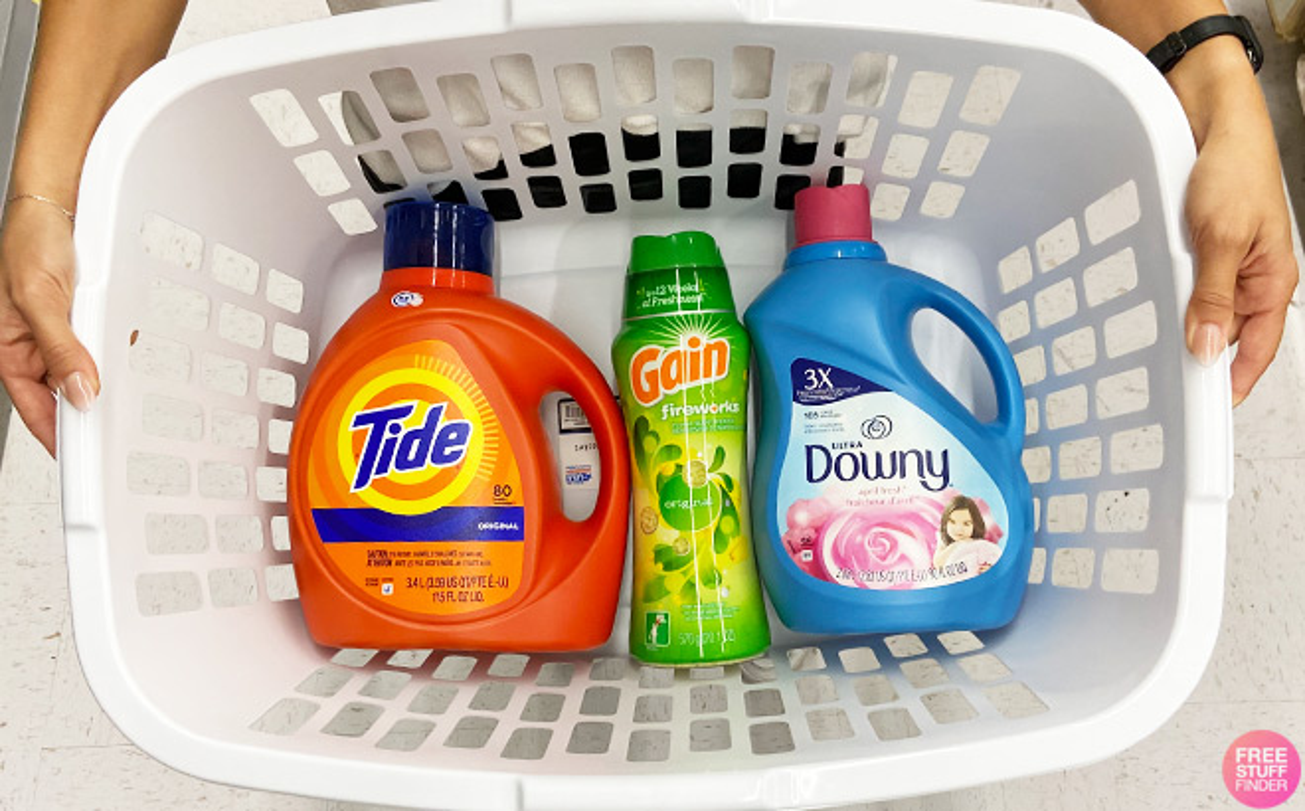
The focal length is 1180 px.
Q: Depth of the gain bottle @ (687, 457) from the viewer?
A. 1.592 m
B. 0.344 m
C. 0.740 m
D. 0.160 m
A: C
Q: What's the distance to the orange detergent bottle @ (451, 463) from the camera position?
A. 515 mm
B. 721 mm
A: B
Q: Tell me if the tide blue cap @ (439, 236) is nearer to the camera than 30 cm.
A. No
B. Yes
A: A
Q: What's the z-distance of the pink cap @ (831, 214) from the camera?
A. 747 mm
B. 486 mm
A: A
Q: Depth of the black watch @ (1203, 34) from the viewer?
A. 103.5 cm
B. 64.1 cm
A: B
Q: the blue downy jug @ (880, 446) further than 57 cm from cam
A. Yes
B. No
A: A
